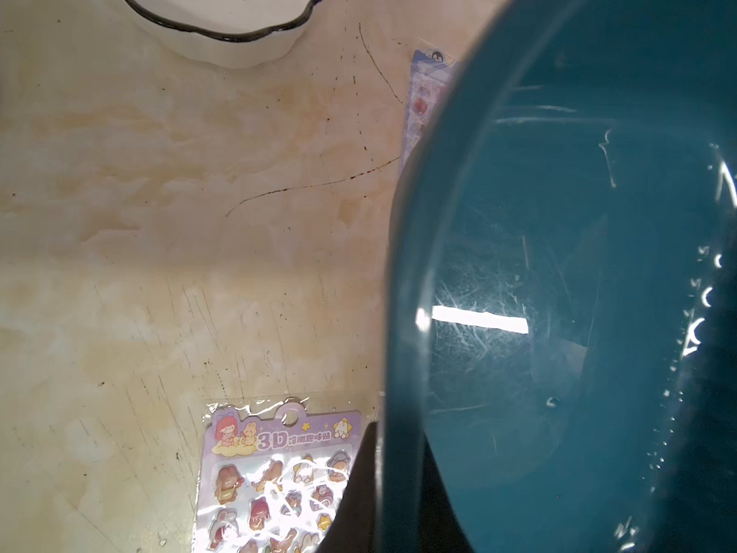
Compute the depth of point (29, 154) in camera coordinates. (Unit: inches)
6.6
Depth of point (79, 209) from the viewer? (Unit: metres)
0.174
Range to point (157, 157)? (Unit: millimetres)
186
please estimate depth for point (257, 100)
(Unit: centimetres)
20.5
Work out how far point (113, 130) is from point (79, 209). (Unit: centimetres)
4.5
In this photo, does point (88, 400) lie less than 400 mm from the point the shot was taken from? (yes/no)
Yes
